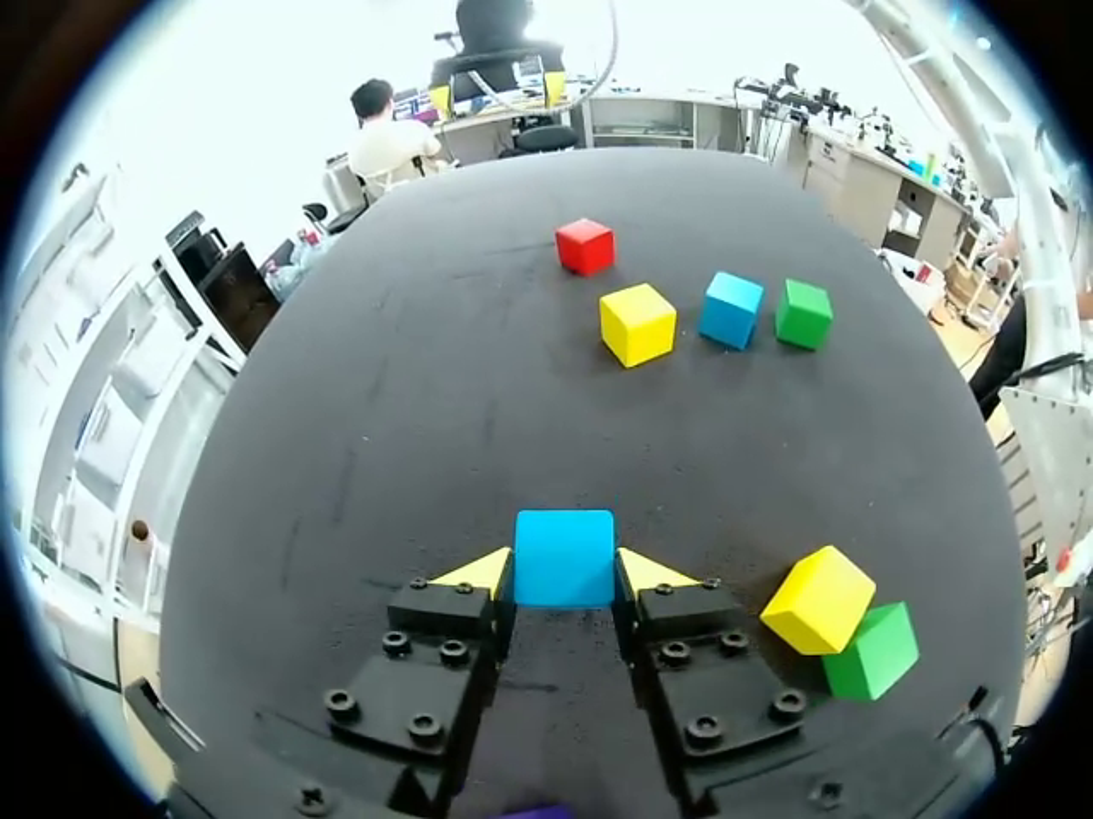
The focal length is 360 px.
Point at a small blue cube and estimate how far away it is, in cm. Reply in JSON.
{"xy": [730, 306], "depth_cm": 17.6}
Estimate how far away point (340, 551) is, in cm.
14.8
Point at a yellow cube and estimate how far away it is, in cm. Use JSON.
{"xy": [636, 314], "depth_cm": 17.5}
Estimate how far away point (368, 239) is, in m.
0.37
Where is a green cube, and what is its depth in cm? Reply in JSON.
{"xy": [803, 323], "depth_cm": 17.7}
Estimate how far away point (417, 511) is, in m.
0.16
